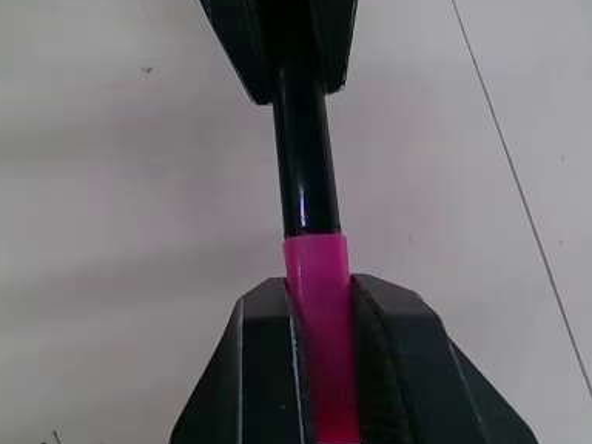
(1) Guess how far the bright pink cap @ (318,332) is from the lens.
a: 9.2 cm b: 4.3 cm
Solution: a
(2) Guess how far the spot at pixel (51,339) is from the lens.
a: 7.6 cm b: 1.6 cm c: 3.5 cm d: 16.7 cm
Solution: d
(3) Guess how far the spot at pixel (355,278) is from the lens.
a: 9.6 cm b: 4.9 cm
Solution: a
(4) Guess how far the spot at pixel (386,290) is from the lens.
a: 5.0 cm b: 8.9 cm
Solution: b
